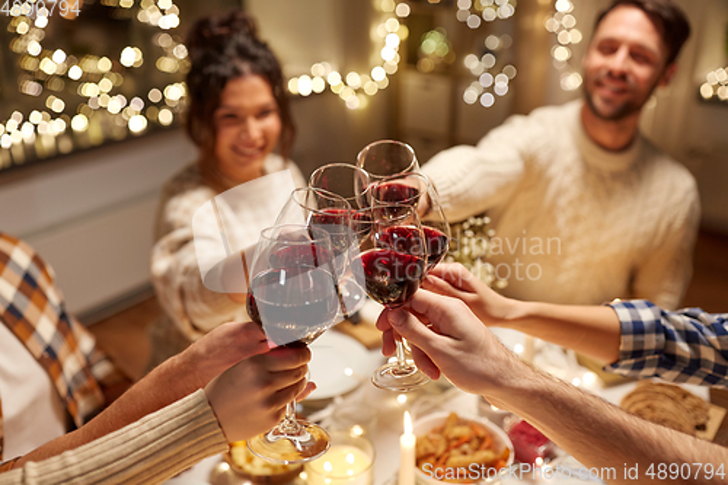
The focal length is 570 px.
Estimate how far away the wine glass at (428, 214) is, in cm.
80.3
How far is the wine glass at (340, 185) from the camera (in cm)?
83.8
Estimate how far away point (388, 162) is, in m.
0.903
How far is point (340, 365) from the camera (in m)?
1.168
